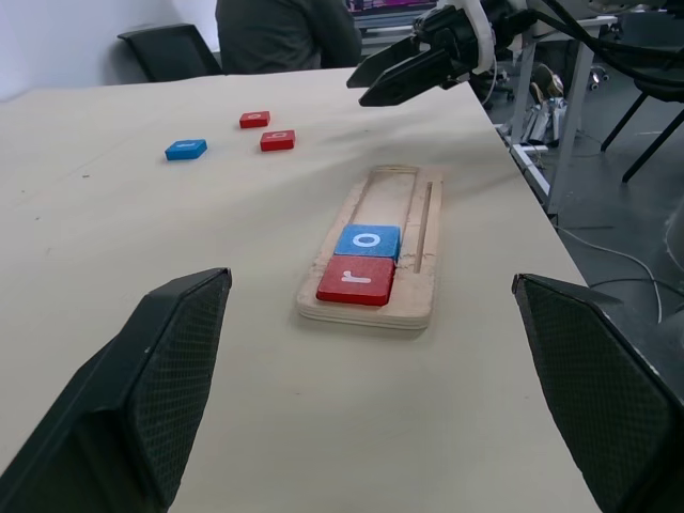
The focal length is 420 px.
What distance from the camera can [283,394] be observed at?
0.157m

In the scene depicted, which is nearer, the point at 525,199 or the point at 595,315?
the point at 595,315

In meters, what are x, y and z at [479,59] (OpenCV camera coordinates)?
(0.100, -0.146, 0.302)

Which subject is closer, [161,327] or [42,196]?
[161,327]

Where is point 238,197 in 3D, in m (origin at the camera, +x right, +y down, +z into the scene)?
(-0.076, -0.046, 0.308)

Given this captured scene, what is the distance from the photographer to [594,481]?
7.1 cm

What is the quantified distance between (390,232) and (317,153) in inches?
6.74

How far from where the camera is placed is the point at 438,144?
0.352 meters

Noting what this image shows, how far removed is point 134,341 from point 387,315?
122 mm

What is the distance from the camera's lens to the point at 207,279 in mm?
89

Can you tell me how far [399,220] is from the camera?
245mm

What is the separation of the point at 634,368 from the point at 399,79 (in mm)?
304

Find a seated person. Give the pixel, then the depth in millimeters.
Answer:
[283,32], 1102 millimeters

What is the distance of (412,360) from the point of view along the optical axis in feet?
0.549

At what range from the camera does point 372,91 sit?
1.109 ft

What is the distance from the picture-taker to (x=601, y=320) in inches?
2.76

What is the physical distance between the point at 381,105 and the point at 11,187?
348mm

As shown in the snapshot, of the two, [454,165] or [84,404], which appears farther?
[454,165]
